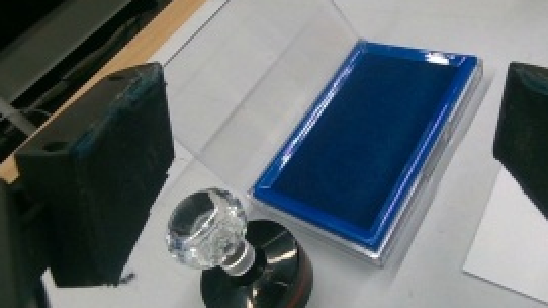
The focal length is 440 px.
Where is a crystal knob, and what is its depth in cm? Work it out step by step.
Pixel: (205, 236)
Endpoints: (210, 189), (210, 266)
Size in the image = 266 - 189 = 77 px
Physical size ≈ 3.1 cm
Depth = focal length · physical size / size in the image = 440 · 3.1 / 77 = 17.7 cm
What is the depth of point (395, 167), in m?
0.23
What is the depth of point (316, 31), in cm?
29.3
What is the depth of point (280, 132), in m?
0.29
